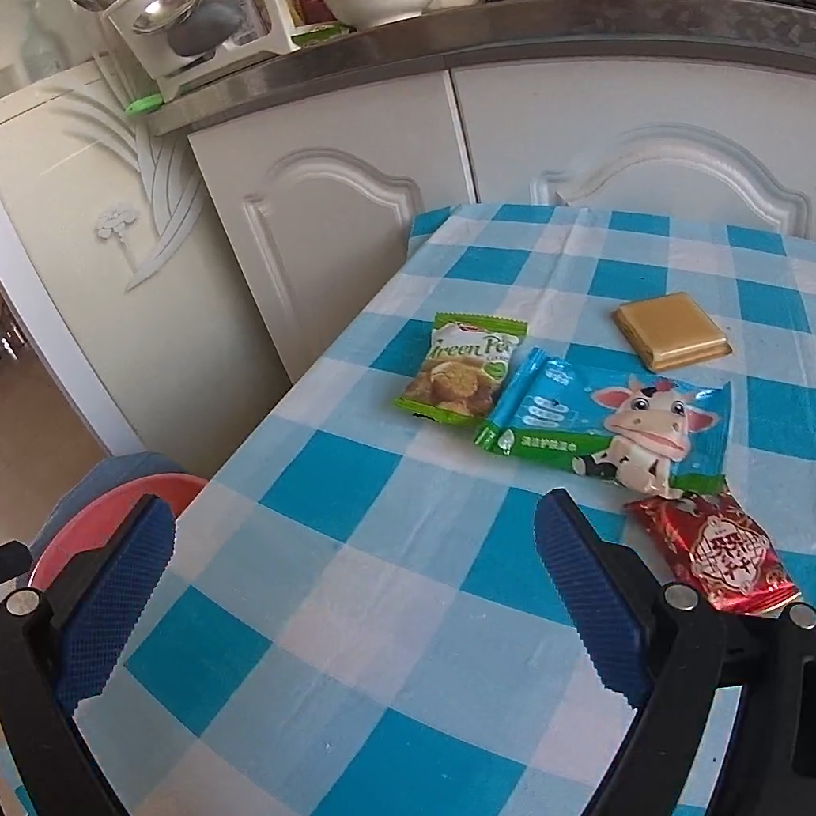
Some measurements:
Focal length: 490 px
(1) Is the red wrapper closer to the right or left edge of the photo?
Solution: right
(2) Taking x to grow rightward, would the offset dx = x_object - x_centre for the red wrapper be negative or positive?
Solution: positive
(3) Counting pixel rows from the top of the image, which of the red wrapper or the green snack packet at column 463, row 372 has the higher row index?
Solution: the red wrapper
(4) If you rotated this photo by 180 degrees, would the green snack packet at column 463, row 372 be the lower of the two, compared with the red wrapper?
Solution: yes
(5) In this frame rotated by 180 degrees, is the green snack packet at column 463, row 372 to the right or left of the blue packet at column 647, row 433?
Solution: right
